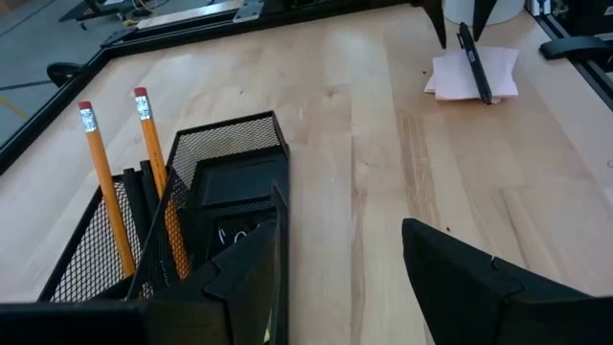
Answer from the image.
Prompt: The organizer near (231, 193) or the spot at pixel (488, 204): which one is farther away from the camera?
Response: organizer near (231, 193)

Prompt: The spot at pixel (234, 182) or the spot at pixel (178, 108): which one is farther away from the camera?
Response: spot at pixel (178, 108)

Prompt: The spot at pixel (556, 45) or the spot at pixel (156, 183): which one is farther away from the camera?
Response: spot at pixel (556, 45)

